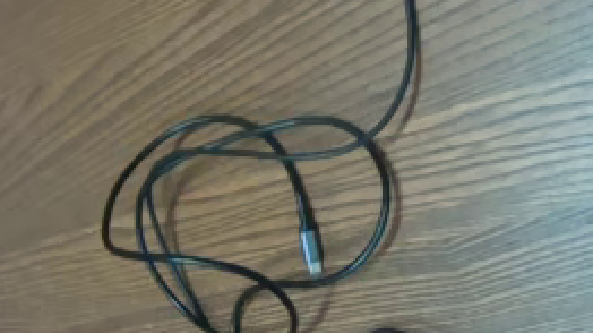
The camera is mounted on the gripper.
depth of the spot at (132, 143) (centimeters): 55.7
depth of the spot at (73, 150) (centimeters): 59.3
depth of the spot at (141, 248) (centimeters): 56.1
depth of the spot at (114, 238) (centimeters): 57.5
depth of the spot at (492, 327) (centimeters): 41.3
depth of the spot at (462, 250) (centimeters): 41.9
